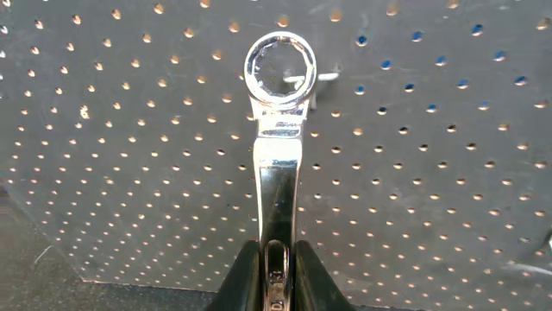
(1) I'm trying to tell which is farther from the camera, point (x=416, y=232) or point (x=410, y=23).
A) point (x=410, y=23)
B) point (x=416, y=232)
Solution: B
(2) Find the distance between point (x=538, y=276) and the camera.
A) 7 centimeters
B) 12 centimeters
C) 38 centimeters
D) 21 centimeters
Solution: D
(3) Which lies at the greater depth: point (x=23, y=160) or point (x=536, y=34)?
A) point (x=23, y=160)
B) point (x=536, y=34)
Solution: A
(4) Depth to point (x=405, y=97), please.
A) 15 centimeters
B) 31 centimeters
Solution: A
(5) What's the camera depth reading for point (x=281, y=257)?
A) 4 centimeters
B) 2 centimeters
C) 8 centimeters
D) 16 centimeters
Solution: C
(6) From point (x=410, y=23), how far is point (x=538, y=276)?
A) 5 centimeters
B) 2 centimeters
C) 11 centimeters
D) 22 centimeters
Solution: D
